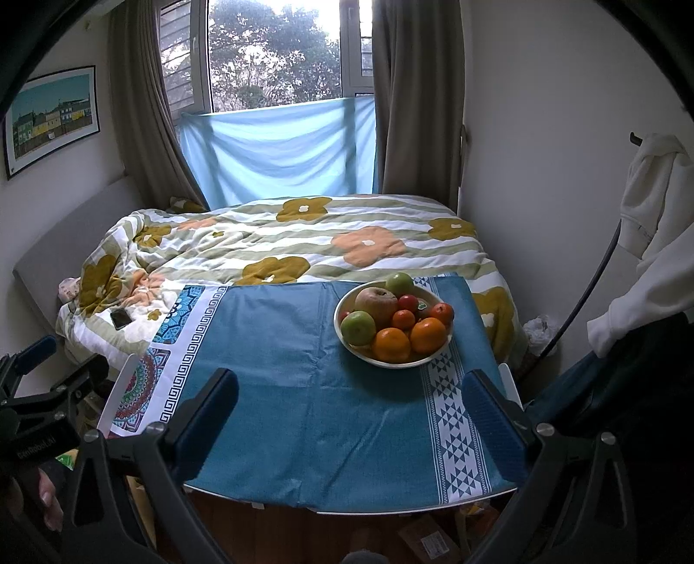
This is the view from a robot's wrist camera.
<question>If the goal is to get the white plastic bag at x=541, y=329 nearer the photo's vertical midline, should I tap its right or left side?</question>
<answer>Right.</answer>
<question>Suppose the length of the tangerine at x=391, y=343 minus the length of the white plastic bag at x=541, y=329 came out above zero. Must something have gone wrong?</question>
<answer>Yes.</answer>
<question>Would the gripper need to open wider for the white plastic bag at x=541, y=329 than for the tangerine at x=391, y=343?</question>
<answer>Yes.</answer>
